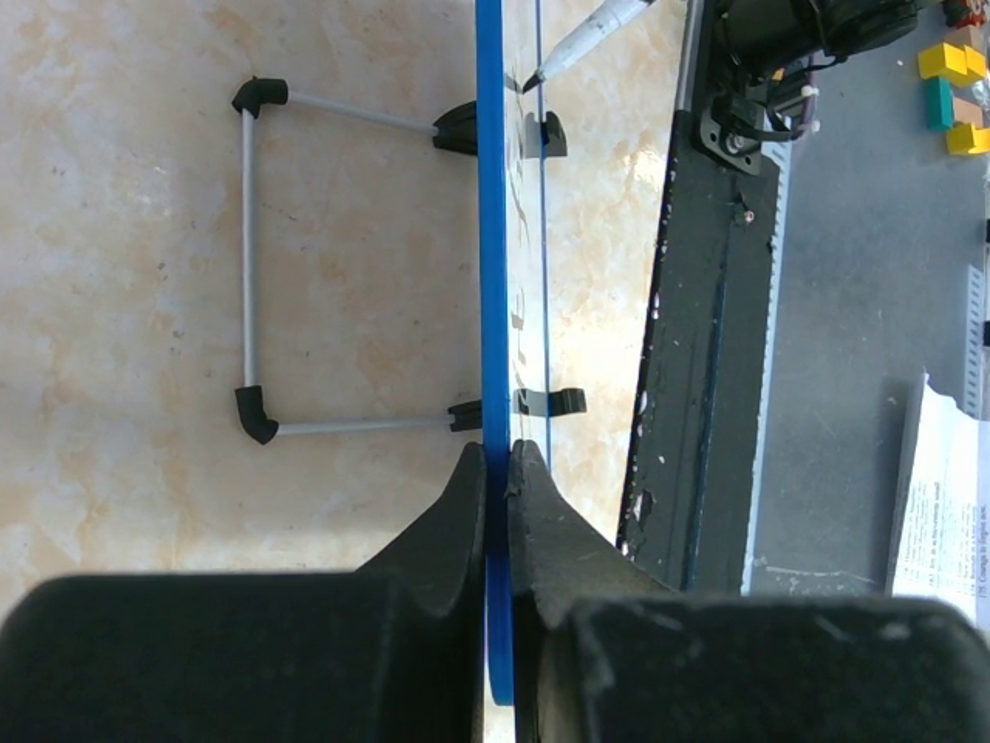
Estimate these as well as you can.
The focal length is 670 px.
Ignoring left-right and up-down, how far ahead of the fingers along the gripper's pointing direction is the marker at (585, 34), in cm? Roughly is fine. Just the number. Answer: 13
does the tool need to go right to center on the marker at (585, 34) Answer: Yes
